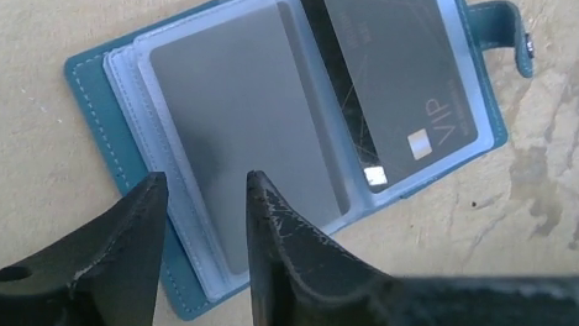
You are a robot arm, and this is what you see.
> Keeping the dark card seen at x=375, y=20 visible while masking the grey card seen at x=227, y=78, from which side of the image should a card slide in: left or right?
[1] left
[2] right
1
> Suppose the dark card seen at x=375, y=20 was the goal and the gripper had been traveling to the right as the camera sees it. Has it overshot or stopped short?
[1] stopped short
[2] overshot
1
